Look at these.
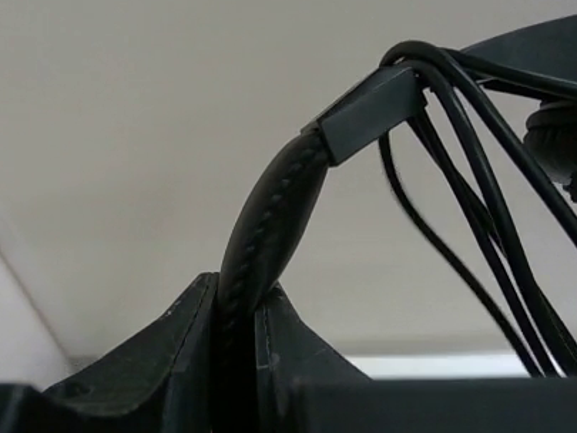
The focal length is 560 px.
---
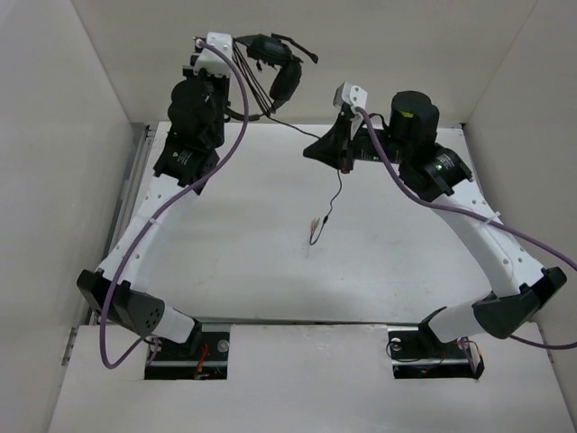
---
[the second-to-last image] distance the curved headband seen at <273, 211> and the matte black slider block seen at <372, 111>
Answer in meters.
0.030 m.
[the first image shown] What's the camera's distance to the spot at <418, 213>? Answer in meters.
0.550 m.
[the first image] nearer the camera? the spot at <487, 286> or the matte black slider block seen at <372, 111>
The matte black slider block seen at <372, 111>.
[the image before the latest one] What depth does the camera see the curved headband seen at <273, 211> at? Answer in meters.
0.118 m.
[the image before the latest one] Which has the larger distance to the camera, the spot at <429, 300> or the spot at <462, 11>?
The spot at <429, 300>.
